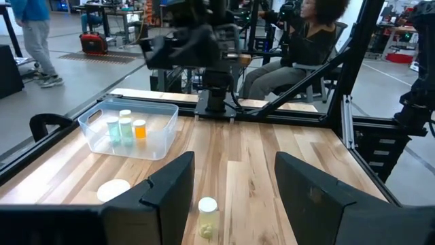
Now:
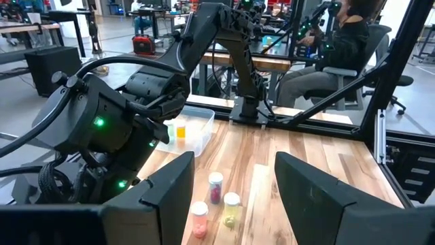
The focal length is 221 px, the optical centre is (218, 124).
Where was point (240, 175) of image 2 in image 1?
[213, 175]
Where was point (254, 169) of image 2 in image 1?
[227, 166]
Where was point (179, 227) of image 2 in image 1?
on the gripper
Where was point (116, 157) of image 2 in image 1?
moved
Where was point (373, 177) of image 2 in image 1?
[346, 163]
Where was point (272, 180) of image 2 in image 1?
[248, 176]
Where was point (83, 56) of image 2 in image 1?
[20, 56]
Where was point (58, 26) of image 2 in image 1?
out of view
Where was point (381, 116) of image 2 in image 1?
[347, 101]
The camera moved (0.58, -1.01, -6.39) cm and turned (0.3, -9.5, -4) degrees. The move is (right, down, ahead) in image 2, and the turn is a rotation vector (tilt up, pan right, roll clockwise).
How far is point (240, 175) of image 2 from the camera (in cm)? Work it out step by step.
In image 1: (213, 175)
Lens distortion: small
Corrected for the turn = (213, 175) rotated by (-0.3, 9.5, 4) degrees = (246, 177)
Parallax in x = 246 − 240 = 6 px, too small to triangulate
Depth ≈ 53.5 cm
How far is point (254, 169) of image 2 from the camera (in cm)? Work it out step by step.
In image 1: (227, 166)
Lens distortion: small
Corrected for the turn = (227, 166) rotated by (-0.3, 9.5, 4) degrees = (261, 170)
Parallax in x = 261 − 254 = 7 px, too small to triangulate
Depth ≈ 55.8 cm
